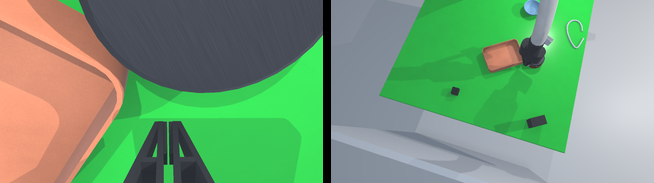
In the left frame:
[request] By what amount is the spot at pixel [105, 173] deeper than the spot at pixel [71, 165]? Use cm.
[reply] 3.2 centimetres.
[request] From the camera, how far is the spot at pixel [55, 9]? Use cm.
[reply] 12.1 centimetres.
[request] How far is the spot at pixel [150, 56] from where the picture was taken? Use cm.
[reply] 10.2 centimetres.
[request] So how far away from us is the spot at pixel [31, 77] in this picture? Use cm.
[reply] 14.6 centimetres.
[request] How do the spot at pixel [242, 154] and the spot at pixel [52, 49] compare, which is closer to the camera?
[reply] The spot at pixel [52, 49].
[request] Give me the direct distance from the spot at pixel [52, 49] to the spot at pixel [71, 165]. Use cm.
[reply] 6.2 centimetres.
